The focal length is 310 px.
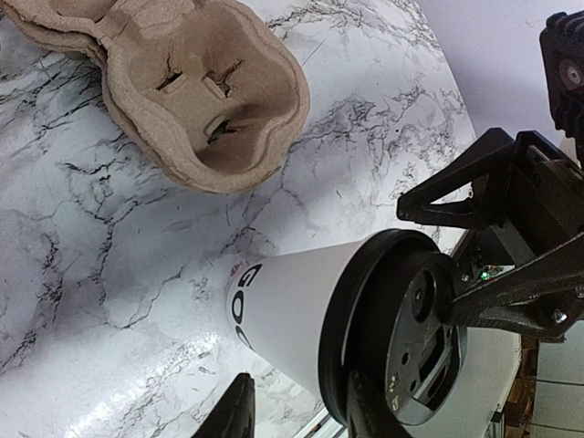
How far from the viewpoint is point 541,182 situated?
12.5cm

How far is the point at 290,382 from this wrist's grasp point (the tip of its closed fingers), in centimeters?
13.9

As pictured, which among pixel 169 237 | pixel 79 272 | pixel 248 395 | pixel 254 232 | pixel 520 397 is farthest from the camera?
pixel 520 397

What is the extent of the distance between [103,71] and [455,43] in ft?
1.994

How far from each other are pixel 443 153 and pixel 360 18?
21.3 cm

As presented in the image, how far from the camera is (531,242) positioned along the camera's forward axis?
0.472 feet

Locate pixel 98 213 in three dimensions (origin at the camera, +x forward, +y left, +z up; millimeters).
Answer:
(149, 112, 6)

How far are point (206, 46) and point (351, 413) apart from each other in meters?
0.205

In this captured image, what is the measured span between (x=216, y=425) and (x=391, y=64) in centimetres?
39.7

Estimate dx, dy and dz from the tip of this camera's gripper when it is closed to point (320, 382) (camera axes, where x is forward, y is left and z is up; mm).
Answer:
(4, -7, -1)

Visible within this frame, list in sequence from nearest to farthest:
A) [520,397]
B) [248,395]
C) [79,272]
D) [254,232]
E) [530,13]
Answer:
[248,395] < [79,272] < [254,232] < [530,13] < [520,397]

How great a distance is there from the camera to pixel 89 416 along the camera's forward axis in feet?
0.423

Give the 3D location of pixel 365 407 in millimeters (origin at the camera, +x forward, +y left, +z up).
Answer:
(70, -18, -48)

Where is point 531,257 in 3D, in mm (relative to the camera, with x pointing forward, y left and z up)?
(142, -135, -19)

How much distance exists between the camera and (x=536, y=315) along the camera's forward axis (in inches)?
4.65

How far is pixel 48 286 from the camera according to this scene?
128 millimetres

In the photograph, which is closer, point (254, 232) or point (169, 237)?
point (169, 237)

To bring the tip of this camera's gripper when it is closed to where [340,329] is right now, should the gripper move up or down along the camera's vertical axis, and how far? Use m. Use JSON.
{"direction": "up", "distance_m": 0.019}

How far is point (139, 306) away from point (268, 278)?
80mm

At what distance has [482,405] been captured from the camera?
0.473m

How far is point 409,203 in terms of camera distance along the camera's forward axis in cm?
15.7

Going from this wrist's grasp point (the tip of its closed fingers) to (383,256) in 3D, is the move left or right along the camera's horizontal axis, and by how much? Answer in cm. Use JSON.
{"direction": "right", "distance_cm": 3.0}

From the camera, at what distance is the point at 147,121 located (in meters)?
0.117

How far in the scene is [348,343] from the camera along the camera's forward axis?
0.319 feet

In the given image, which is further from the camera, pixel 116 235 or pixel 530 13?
pixel 530 13

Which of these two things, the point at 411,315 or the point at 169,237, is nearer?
the point at 411,315

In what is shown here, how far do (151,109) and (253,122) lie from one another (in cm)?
6.3
